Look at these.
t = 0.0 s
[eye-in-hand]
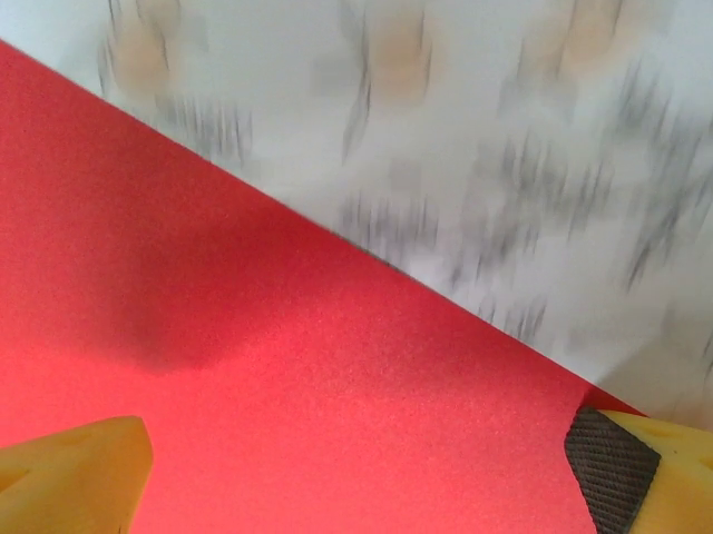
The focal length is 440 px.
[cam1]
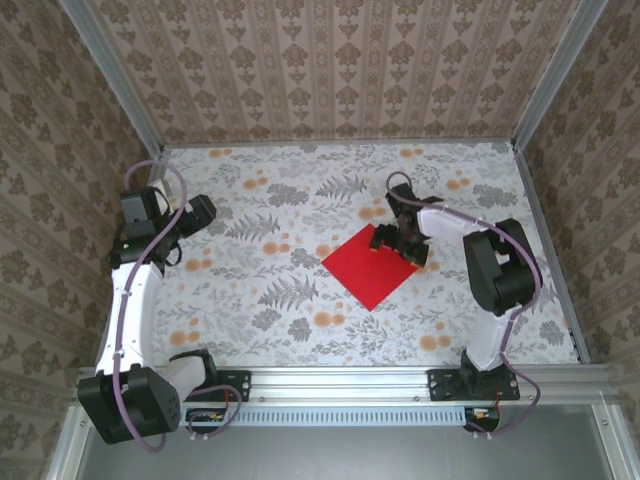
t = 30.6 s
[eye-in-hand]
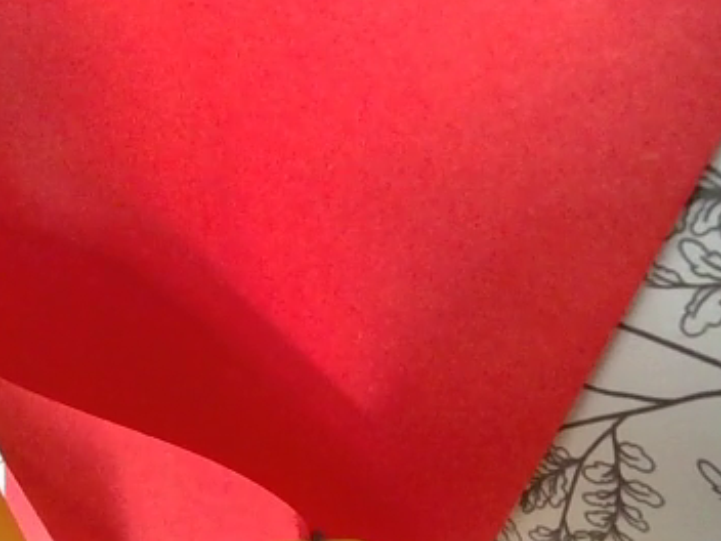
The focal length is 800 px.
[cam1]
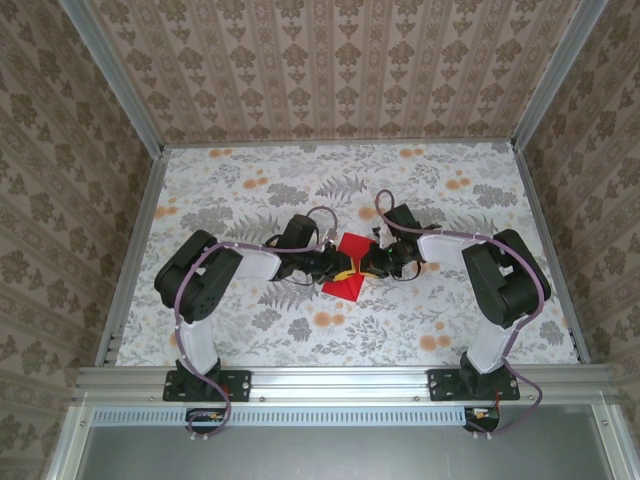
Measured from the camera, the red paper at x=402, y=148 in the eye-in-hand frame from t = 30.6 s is 7.9 centimeters away.
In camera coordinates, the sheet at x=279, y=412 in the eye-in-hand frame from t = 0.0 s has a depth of 10.0 centimeters.
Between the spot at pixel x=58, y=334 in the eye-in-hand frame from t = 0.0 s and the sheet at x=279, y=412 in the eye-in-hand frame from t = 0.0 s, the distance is 5.5 centimeters.
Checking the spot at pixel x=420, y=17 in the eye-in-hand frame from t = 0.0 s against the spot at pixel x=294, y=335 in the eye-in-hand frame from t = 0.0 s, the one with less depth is the spot at pixel x=420, y=17 in the eye-in-hand frame from t = 0.0 s.
